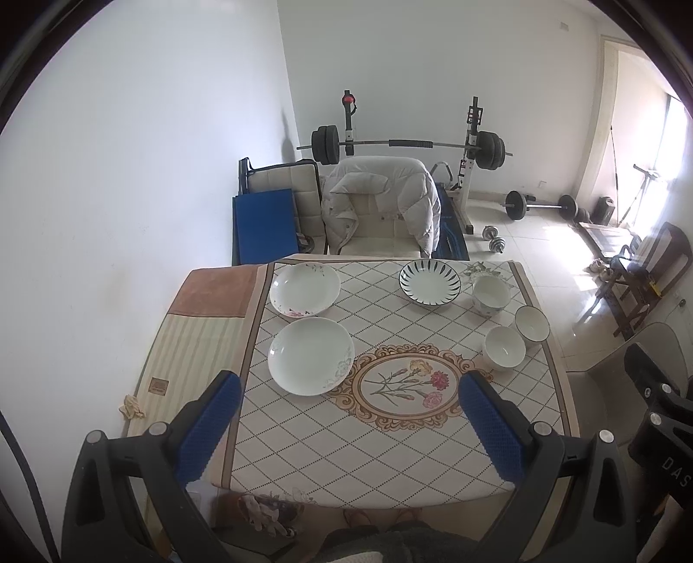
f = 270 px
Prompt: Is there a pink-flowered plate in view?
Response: yes

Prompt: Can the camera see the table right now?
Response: yes

